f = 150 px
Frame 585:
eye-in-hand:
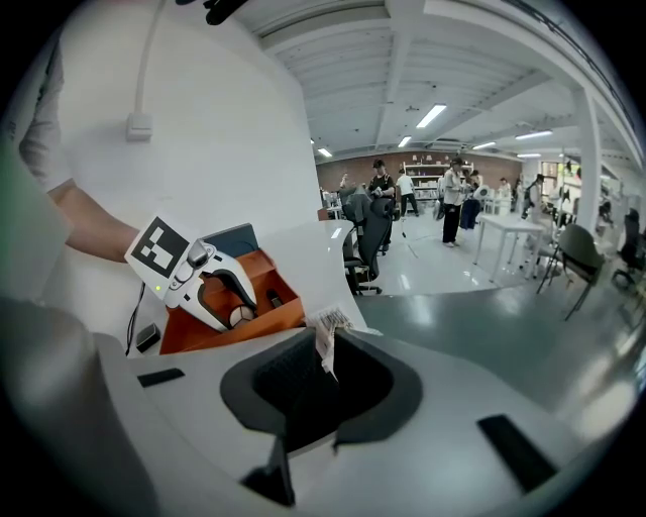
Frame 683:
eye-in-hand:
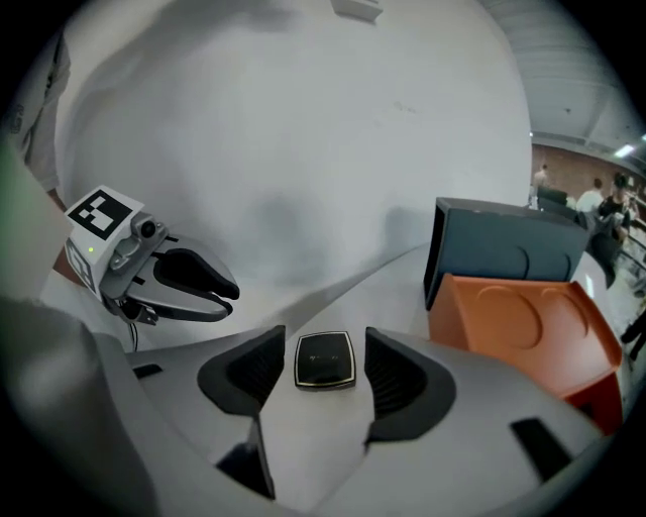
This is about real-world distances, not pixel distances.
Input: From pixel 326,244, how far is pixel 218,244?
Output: 18.1 centimeters
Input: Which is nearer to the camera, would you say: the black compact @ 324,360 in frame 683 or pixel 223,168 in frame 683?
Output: The black compact @ 324,360 in frame 683
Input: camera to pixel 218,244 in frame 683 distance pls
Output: 21.3 centimeters
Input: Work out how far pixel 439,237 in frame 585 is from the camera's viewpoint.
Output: 280.7 centimeters
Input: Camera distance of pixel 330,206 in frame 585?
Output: 409.5 centimeters
